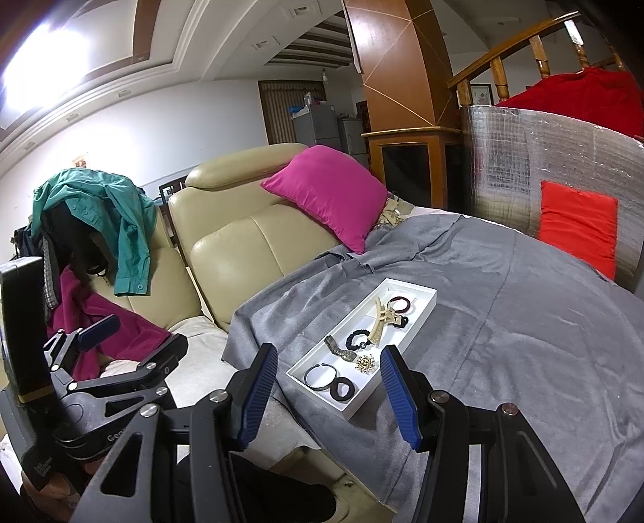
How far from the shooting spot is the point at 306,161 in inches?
30.04

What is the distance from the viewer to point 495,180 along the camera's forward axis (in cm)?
90.4

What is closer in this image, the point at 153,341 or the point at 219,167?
the point at 153,341

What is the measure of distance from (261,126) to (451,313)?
4614 millimetres

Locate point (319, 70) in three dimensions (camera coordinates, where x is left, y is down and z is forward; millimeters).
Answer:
(135, -4301, 3619)

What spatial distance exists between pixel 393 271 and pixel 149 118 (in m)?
4.245

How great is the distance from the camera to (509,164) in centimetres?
80.2

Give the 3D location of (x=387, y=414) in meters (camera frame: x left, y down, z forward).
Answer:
(-0.095, 0.205, 0.342)

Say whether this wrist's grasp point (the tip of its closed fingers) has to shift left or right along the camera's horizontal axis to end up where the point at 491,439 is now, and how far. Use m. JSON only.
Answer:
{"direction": "right", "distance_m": 0.062}

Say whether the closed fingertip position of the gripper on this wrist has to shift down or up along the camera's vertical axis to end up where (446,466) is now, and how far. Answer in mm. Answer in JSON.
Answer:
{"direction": "down", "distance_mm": 18}

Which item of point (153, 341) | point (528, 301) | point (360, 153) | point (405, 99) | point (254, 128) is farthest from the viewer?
point (360, 153)

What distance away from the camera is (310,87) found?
3980 millimetres

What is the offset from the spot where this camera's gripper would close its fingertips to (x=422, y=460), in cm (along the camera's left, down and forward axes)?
(-13.7, 21.7, 14.0)

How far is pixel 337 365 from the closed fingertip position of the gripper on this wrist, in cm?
35.0

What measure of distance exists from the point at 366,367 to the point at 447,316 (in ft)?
0.743

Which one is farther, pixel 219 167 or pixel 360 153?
pixel 360 153

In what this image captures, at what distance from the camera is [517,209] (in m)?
0.879

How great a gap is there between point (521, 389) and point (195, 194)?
104.6 centimetres

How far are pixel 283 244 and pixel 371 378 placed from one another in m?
0.519

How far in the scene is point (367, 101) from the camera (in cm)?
101.0

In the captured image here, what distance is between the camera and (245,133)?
11.887ft

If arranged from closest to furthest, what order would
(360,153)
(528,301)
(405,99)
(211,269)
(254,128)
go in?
(528,301)
(211,269)
(405,99)
(254,128)
(360,153)

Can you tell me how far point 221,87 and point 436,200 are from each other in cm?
426.9

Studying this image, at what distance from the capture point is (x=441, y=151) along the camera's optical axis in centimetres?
88.6

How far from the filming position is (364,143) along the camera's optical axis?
4.614 meters

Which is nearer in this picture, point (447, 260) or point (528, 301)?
point (528, 301)

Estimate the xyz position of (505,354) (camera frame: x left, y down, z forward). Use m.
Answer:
(-0.351, 0.138, 0.378)
